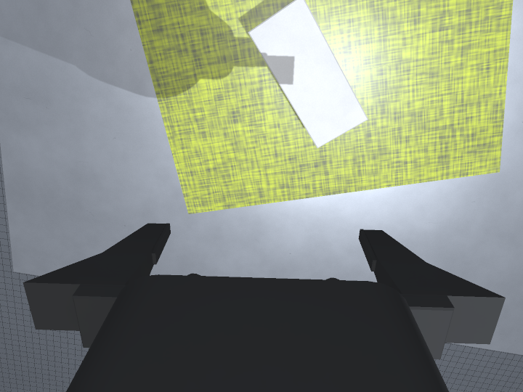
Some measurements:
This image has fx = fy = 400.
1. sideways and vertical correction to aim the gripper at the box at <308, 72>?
Right: 3.1 centimetres and up: 3.2 centimetres
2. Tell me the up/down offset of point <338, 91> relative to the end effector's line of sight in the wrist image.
Up: 1.8 centimetres
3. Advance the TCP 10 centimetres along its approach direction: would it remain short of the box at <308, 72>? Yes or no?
Yes
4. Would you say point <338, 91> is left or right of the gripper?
Right
